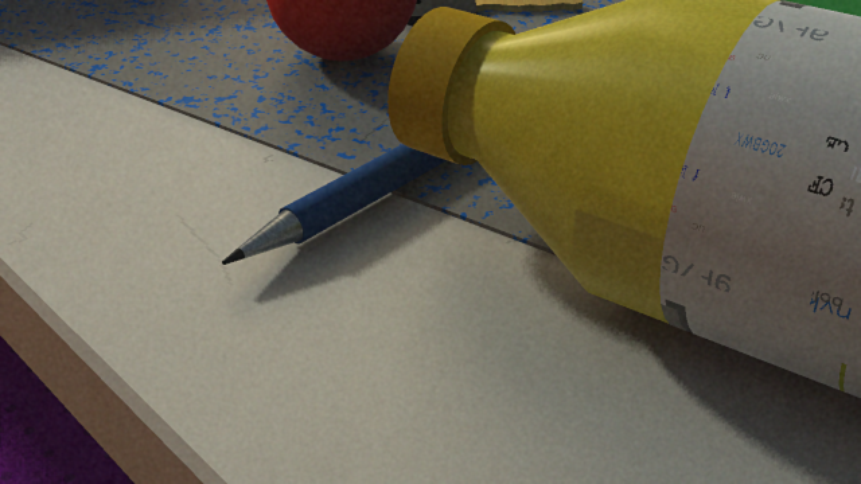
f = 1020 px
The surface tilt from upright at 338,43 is 29 deg.
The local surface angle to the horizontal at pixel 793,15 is 2 deg.
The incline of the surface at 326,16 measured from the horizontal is 87 deg.
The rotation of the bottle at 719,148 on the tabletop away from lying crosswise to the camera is 35 deg.
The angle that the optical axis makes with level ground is 35 deg.
